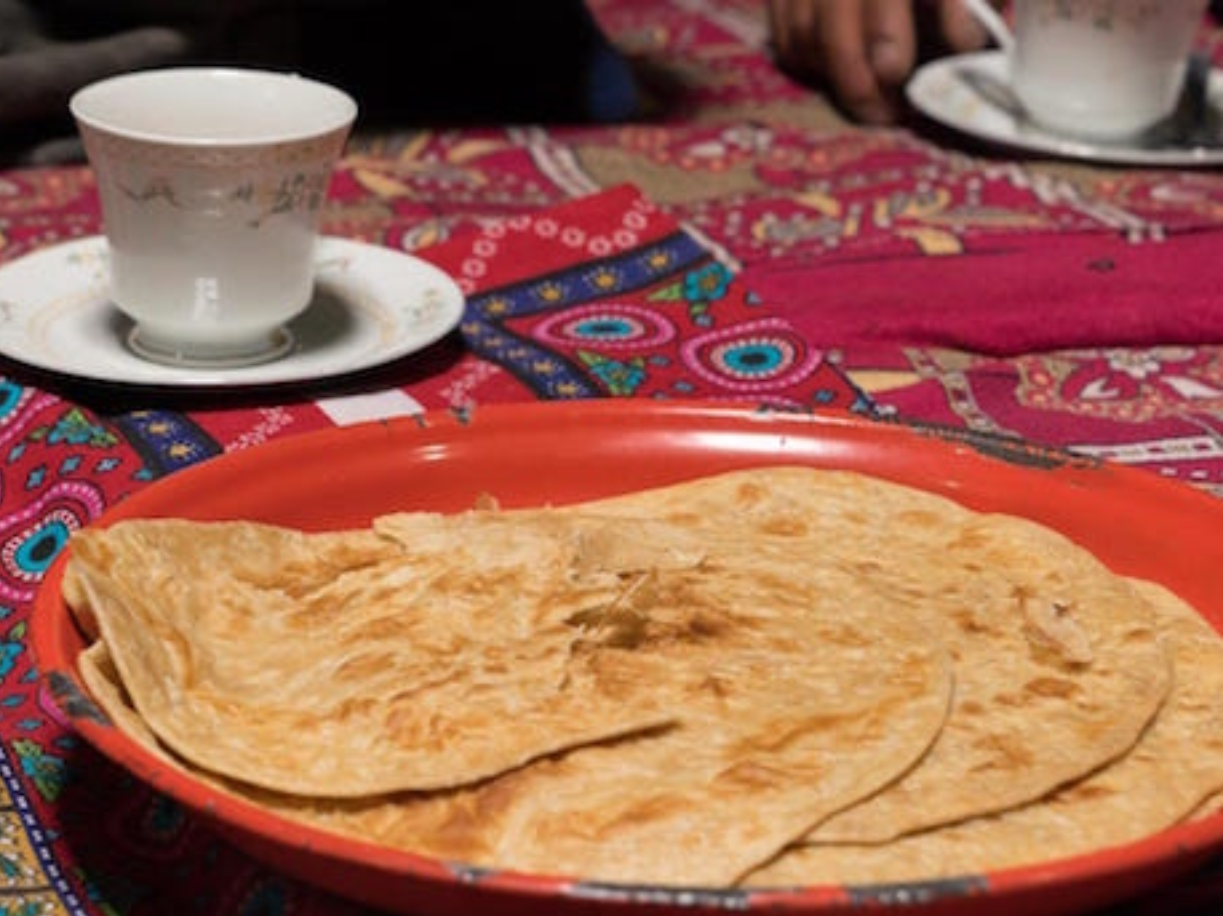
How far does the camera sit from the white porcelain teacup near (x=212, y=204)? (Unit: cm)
99.7 centimeters
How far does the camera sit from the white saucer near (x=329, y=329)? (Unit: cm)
104.9 centimeters
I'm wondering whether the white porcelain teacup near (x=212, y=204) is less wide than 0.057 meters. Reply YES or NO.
NO
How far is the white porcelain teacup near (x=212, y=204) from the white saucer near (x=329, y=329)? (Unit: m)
0.068 meters
